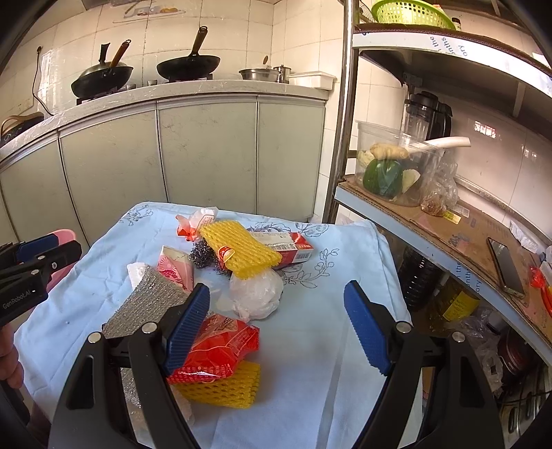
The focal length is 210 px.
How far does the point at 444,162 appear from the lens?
37.2 centimetres

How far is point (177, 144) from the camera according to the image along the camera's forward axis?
2.191 feet

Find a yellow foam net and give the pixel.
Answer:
[224, 387]

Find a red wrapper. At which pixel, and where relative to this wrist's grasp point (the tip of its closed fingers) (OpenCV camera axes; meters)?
(220, 345), offset (-0.041, 0.047, 0.003)

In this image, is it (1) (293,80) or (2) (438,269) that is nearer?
(2) (438,269)

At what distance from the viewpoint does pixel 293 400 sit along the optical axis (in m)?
0.144

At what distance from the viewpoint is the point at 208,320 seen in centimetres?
18.0

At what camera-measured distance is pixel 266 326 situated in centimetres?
21.7

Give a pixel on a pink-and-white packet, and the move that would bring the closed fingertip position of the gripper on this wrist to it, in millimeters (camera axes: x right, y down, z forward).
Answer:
(176, 269), offset (-129, 16, 117)

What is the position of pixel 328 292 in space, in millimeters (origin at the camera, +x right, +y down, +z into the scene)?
(66, 83, 260)

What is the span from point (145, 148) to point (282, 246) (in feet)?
2.131

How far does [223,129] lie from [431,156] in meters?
0.698

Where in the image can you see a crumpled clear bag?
(255, 293)

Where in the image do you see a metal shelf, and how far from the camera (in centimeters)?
(412, 235), 35.8 centimeters

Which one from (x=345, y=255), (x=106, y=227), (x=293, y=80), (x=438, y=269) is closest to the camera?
(x=345, y=255)

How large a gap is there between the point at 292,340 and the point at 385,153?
0.390 m

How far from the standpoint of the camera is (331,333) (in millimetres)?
208

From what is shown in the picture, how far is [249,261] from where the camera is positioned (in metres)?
0.192

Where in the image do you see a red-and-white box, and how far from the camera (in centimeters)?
[289,247], 27.7 centimeters

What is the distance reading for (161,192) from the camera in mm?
719

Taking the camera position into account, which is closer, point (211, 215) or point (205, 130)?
point (211, 215)

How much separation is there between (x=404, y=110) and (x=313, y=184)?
0.680 meters

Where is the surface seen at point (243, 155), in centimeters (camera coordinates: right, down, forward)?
(-13.6, -30.1, 83.8)
